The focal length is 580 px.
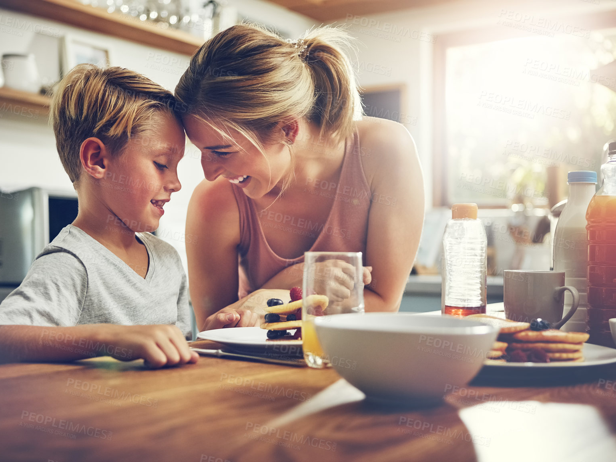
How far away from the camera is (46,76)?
2.49m

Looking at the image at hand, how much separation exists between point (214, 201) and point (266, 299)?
39 centimetres

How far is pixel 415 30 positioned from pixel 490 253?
63.1 inches

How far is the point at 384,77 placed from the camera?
3.99m

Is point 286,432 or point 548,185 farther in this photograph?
point 548,185

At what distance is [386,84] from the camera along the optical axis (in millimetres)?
3964

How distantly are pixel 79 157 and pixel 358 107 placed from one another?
68cm

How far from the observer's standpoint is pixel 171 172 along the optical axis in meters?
1.20

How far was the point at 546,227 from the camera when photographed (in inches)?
115

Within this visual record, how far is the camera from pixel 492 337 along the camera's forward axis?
1.64 ft

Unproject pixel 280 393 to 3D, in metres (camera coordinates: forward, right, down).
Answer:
(0.56, -0.03, 0.16)

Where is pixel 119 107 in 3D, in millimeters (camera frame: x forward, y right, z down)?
(1140, -370, -243)

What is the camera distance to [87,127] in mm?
1155

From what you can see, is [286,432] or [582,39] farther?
[582,39]

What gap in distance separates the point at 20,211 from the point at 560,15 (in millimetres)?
3187

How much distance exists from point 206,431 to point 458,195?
145 inches

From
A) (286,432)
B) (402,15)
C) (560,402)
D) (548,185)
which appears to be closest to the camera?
(286,432)

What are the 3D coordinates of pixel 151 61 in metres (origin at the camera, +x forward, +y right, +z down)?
(3.07, -0.83, -0.90)

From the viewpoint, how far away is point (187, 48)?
305cm

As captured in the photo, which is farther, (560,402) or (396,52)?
(396,52)

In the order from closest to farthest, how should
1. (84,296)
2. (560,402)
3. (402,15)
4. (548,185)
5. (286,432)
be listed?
(286,432), (560,402), (84,296), (548,185), (402,15)

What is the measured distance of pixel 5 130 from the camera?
2.41 meters

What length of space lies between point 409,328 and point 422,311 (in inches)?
87.3
